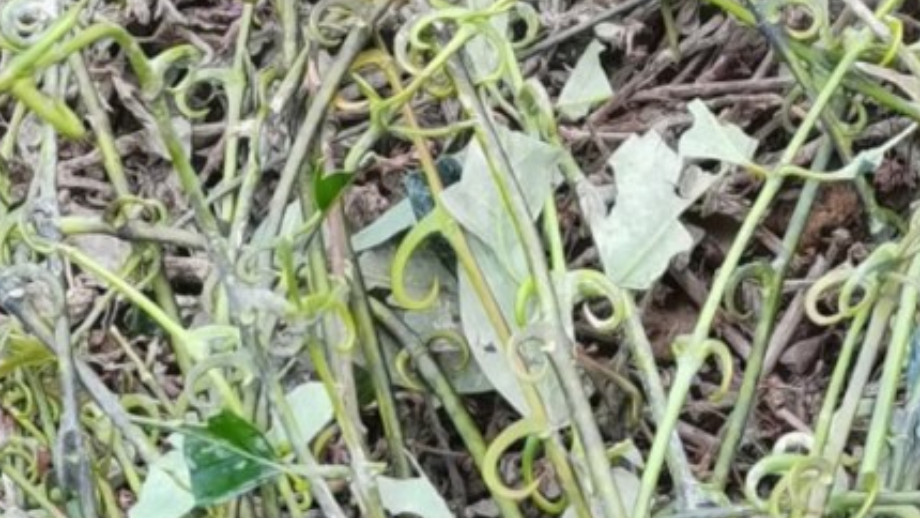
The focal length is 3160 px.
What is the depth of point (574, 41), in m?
1.100
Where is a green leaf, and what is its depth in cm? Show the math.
Location: (503, 264)
Edges: (497, 127), (518, 414)
Size in pixels = sqrt((518 - 497)^2 + (414 - 127)^2) = 288 px
Real size: about 8.5 cm
Distance from the camera = focal length * real size / size in pixels = 3160 * 8.5 / 288 = 93.3 cm
